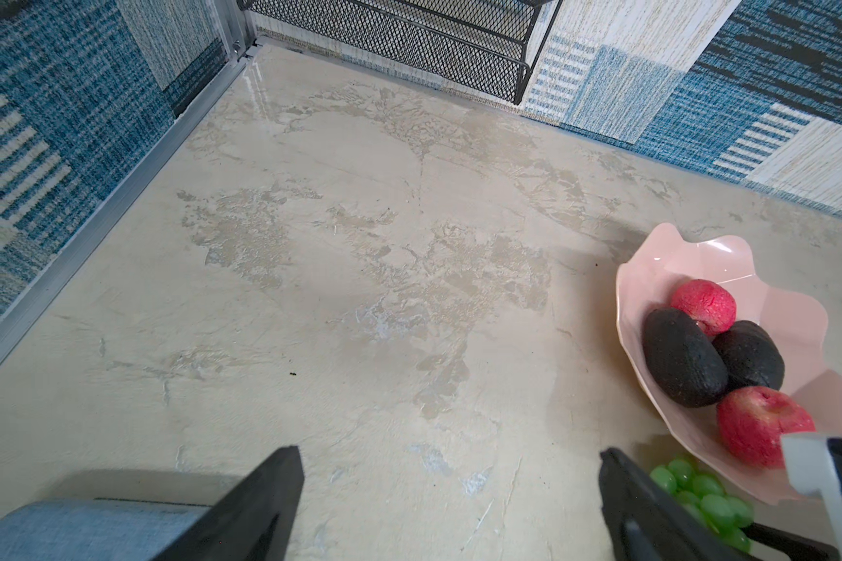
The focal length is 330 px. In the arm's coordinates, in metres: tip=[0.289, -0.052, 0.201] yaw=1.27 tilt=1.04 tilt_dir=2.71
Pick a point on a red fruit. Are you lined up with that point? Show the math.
Red fruit: pixel (755, 413)
Spot straight below the gripper: (394, 490)
Error right in the image ≈ 0.275 m
Error up in the image ≈ 0.045 m
Image right, in the arm's axes = (cos(yaw), sin(yaw)) = (cos(1.27), sin(1.27)) = (0.296, 0.955)
Image up, in the arm's axes = (-sin(yaw), cos(yaw)) = (-0.955, 0.296)
Move = error right * image right + error up * image up = 0.275 * (0.296, 0.955) + 0.045 * (-0.955, 0.296) = (0.038, 0.276) m
New position = tip + move = (0.289, -0.052) + (0.038, 0.276) = (0.327, 0.224) m
Length of the move = sqrt(0.038^2 + 0.276^2) = 0.279 m
Lined up (within 0.02 m)? 0.279 >= 0.02, so no
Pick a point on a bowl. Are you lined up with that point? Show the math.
Bowl: pixel (668, 261)
Spot straight below the gripper: (394, 490)
Error right in the image ≈ 0.284 m
Error up in the image ≈ 0.202 m
Image right, in the arm's axes = (cos(yaw), sin(yaw)) = (cos(1.27), sin(1.27)) = (0.296, 0.955)
Image up, in the arm's axes = (-sin(yaw), cos(yaw)) = (-0.955, 0.296)
Move = error right * image right + error up * image up = 0.284 * (0.296, 0.955) + 0.202 * (-0.955, 0.296) = (-0.109, 0.331) m
New position = tip + move = (0.289, -0.052) + (-0.109, 0.331) = (0.180, 0.279) m
Length of the move = sqrt((-0.109)^2 + 0.331^2) = 0.348 m
Lined up (within 0.02 m)? 0.348 >= 0.02, so no
